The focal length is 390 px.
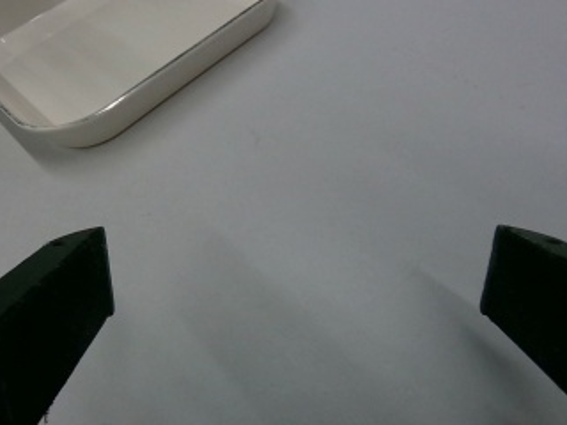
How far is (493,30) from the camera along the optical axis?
0.18 m

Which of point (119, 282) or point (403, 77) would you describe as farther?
point (403, 77)

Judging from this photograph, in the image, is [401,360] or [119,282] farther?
[119,282]

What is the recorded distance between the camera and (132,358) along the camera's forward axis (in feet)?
0.36

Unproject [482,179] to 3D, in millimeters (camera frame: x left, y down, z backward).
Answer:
(-67, -11, -134)

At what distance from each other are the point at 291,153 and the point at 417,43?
0.278 feet

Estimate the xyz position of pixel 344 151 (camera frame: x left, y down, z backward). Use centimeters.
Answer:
(-2.3, -2.3, -14.7)

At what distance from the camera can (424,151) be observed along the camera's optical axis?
0.14 metres

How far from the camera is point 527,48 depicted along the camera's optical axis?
0.556ft

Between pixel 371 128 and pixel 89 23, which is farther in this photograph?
pixel 89 23

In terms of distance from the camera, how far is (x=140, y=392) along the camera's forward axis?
105 millimetres

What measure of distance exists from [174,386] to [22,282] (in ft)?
0.19

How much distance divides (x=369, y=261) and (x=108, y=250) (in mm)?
89

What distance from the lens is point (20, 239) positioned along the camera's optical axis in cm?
13.9

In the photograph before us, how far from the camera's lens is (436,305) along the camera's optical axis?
11.2 cm

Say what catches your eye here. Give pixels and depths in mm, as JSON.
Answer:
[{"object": "tray", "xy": [105, 110], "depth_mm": 147}]

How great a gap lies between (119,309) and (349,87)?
0.13 m

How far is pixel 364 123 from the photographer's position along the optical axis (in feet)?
0.51
